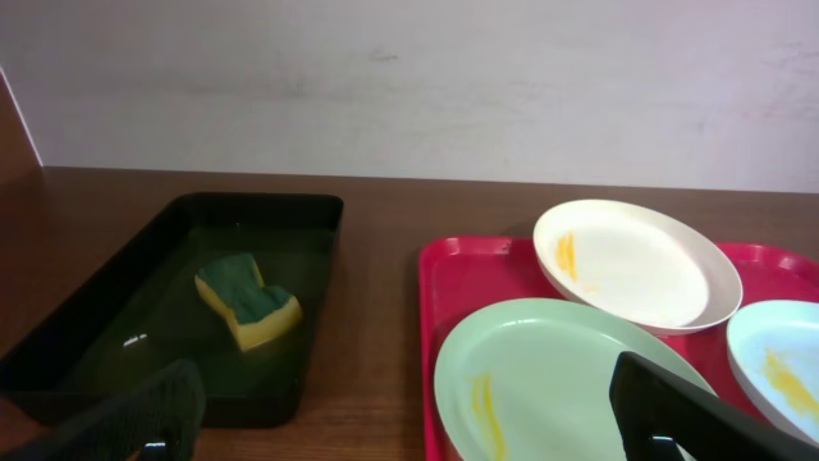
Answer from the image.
1. Could you estimate how far the sponge is from the fingertips of the gripper in mm?
262
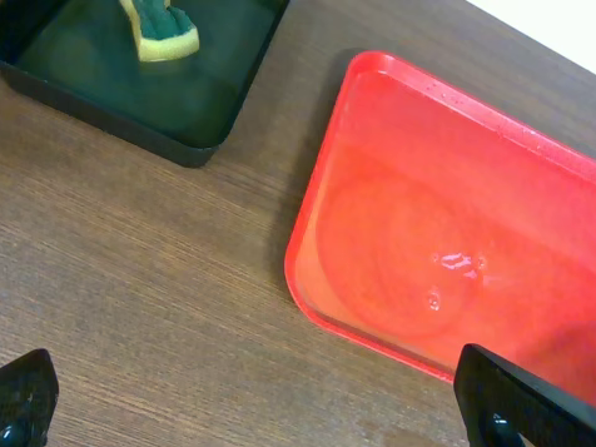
2. Could you estimate how far the sponge is from the fingertips of the gripper in mm?
324
